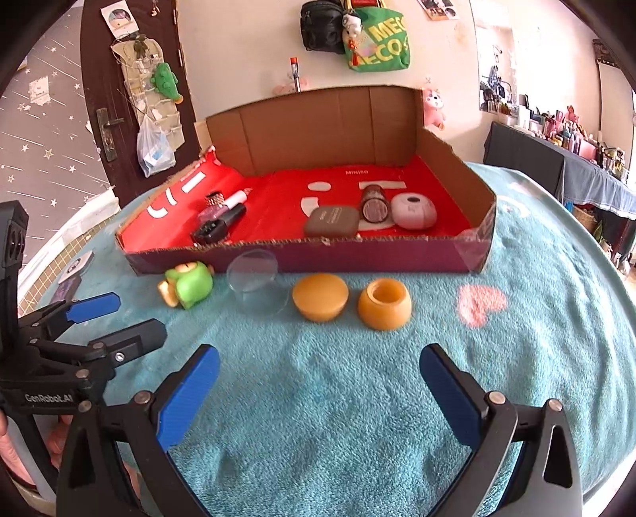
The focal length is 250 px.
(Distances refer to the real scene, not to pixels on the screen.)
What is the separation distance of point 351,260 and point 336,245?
0.84 inches

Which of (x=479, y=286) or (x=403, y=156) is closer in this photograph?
(x=479, y=286)

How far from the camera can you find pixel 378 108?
0.297 metres

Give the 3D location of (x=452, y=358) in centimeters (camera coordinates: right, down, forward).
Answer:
(8.2, 5.0, 12.7)

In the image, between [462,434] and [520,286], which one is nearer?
[462,434]

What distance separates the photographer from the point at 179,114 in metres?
1.013

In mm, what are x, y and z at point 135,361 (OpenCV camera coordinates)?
(-150, 70, 149)

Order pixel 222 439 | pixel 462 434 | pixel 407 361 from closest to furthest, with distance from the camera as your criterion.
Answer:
pixel 462 434, pixel 222 439, pixel 407 361

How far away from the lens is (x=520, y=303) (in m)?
0.143

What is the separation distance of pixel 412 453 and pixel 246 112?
45.8cm

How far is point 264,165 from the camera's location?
1.277ft

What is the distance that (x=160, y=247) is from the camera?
0.246 metres

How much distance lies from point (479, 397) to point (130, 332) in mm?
166

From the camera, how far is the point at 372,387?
0.124 m

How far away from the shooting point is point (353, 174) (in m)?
0.353

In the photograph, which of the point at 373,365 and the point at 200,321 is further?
the point at 200,321

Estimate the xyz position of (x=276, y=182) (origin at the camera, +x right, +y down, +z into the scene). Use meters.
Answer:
(-0.067, -0.146, 0.356)

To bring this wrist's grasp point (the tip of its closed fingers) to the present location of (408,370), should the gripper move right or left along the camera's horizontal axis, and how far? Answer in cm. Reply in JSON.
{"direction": "right", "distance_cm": 5.1}

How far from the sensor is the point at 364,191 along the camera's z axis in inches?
9.90

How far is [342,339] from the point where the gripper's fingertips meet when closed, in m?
0.027

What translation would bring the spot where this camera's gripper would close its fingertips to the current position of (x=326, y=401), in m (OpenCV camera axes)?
(0.003, 0.032, -0.007)

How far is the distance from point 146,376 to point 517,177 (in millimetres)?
618

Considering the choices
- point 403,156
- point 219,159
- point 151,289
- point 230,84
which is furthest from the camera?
point 230,84

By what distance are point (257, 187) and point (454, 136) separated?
1368mm

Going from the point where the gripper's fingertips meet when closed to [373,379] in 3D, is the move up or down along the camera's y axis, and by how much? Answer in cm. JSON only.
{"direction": "down", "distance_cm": 2.3}

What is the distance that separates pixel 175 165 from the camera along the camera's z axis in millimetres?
1083

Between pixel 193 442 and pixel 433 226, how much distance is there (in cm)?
26.2
